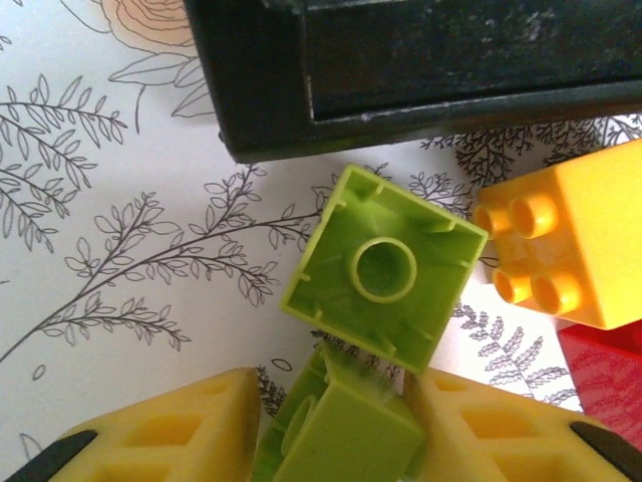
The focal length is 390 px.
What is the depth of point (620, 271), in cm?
7.0
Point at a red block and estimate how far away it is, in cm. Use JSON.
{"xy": [603, 358], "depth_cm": 8.8}
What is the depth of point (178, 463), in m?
0.06
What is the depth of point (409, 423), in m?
0.07
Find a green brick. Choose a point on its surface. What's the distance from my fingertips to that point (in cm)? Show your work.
Where the fingertips would meet: pixel (331, 384), depth ≈ 9.4 cm
Green brick: pixel (382, 273), depth ≈ 8.4 cm
Forward = object depth - fingertip depth = 8.4 - 9.4 = -1.0 cm
Right of the fingertips ≈ 1.1 cm
Down from the fingertips ≈ -2.8 cm
Straight-line distance = √(forward² + right² + down²) = √((-1.0)² + 1.1² + (-2.8)²) = 3.2 cm
